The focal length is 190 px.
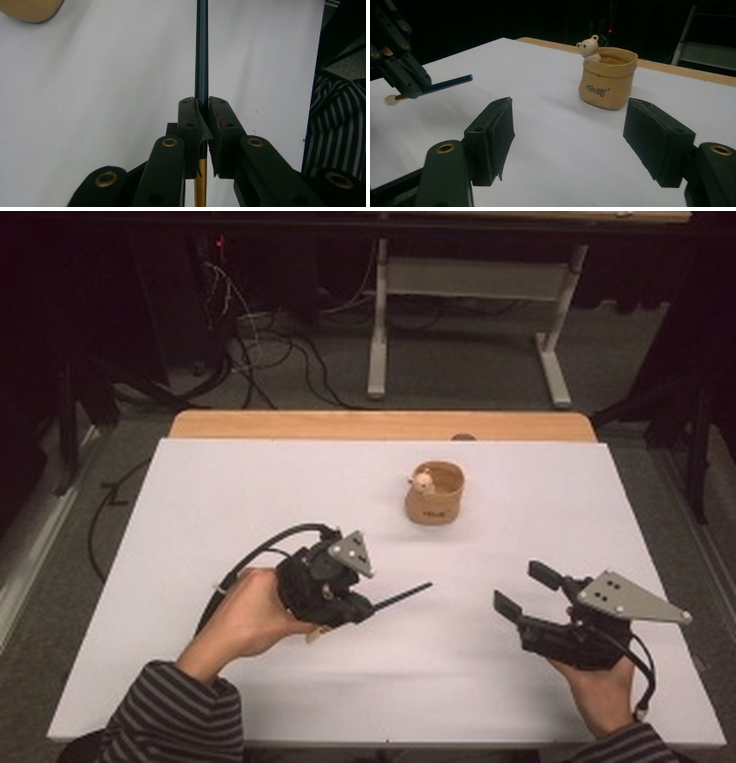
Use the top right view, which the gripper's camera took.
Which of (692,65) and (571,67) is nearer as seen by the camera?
(571,67)

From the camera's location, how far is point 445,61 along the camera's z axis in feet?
1.684

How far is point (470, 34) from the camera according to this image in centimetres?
82.3

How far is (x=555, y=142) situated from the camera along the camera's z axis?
0.248 meters

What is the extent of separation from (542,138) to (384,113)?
0.292 meters

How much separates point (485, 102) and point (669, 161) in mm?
315

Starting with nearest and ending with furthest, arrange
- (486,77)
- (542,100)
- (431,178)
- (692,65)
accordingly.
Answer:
1. (431,178)
2. (542,100)
3. (486,77)
4. (692,65)

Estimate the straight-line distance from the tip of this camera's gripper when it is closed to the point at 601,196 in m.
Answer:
0.119

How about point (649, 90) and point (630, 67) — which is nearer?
point (630, 67)

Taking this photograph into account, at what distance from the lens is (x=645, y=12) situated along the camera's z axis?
4.944ft

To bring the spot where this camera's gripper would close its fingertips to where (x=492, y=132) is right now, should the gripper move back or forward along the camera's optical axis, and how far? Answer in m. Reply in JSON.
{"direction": "back", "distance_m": 0.042}

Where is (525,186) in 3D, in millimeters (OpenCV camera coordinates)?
(-29, 89, 200)

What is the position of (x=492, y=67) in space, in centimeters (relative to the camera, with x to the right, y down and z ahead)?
(-15.1, -9.1, 46.8)

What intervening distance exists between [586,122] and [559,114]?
4.5cm

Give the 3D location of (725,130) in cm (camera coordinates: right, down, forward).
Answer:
(22.5, 3.6, 24.3)

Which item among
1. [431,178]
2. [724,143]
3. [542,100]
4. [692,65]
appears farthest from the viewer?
[692,65]

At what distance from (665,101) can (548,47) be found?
36.1 centimetres

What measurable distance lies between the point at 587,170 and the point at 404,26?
9.83 inches

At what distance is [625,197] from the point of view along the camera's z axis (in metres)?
0.182

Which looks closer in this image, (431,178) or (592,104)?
(431,178)

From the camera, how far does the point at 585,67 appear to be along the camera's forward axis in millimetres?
284

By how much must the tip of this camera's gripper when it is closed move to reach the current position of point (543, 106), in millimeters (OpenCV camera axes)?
(-24, -1, 205)

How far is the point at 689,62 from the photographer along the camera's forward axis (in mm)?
1442

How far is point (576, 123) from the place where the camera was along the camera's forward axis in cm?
27.5

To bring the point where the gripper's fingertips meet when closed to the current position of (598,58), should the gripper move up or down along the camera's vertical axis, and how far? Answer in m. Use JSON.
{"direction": "up", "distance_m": 0.072}

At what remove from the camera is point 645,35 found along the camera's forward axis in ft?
5.132

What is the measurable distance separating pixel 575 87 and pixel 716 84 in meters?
0.256
